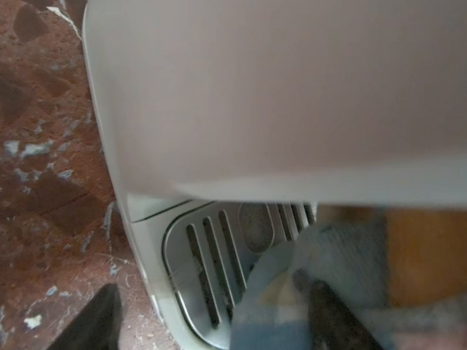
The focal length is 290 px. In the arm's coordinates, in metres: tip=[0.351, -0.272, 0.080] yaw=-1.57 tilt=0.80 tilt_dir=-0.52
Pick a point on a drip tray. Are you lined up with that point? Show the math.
Drip tray: at (212, 277)
Where the gripper would land if lowered vertically: (165, 264)
Error right in the picture ≈ 0.025 m
Error up in the picture ≈ -0.008 m
Picture right, in the arm's axes = (cos(yaw), sin(yaw)) = (cos(-1.57), sin(-1.57)) = (0.001, -1.000)
Picture up, in the arm's axes = (-sin(yaw), cos(yaw)) = (1.000, 0.001)
Move = error right × picture right + error up × picture up = 0.025 × (0.001, -1.000) + (-0.008) × (1.000, 0.001) = (-0.008, -0.025) m
Goal = tip + move = (0.351, -0.272) + (-0.008, -0.025) = (0.343, -0.297) m
Length of the move = √((-0.008)² + (-0.025)²) = 0.026 m
Lined up (within 0.02 m)? 0.026 ≥ 0.02, so no
